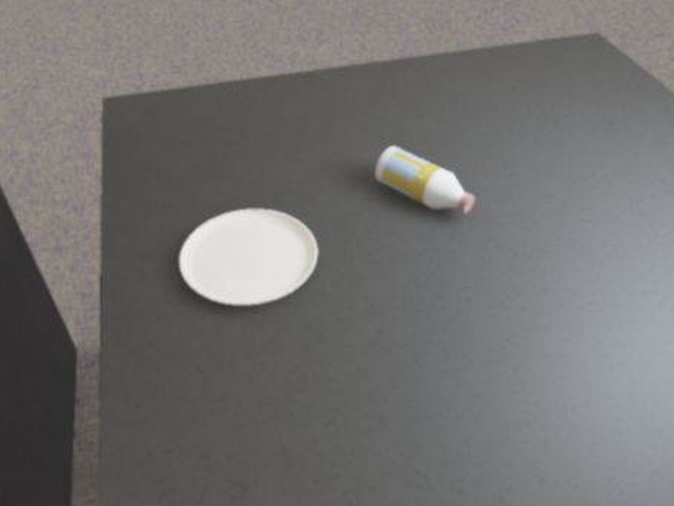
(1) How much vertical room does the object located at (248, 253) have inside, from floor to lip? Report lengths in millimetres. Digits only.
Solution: 11
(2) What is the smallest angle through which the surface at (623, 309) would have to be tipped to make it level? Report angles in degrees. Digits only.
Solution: 0
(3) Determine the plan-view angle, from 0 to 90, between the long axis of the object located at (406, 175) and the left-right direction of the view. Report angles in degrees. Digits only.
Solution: 41
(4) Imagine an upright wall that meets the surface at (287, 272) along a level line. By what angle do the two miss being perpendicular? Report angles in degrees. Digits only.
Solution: 0
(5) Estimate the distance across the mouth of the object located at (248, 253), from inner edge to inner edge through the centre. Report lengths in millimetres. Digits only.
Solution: 209
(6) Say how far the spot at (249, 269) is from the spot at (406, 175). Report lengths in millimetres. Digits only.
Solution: 313
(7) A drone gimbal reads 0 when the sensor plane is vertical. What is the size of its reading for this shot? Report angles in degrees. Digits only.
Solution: 44
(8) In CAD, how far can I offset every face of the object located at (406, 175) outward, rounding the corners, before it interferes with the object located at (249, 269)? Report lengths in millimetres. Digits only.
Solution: 172
